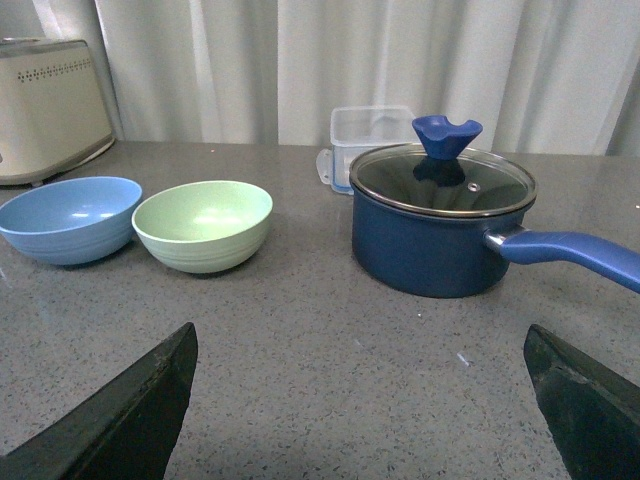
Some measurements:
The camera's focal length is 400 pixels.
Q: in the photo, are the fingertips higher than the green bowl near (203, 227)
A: no
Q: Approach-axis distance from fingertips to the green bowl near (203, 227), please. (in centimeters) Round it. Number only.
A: 32
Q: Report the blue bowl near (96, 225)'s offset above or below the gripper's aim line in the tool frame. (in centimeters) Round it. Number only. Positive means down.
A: 10
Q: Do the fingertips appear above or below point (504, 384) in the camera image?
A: above
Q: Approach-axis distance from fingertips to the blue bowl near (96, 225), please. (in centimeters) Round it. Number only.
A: 25
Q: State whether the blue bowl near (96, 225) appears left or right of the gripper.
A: left
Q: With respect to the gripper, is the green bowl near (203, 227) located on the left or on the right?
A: left
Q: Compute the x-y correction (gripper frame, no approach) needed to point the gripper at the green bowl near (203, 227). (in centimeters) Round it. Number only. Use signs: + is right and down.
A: (-14, 14)
